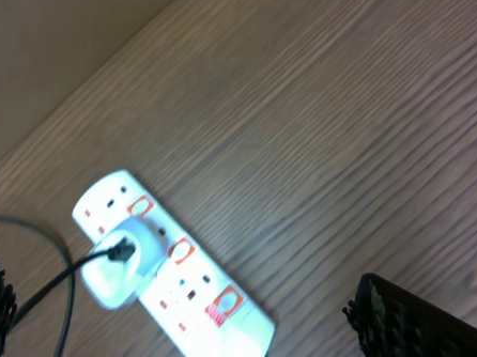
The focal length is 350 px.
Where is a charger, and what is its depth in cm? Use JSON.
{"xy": [117, 280], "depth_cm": 26.8}
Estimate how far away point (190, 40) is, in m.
0.378
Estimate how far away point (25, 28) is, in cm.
30.9
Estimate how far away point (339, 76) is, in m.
0.320
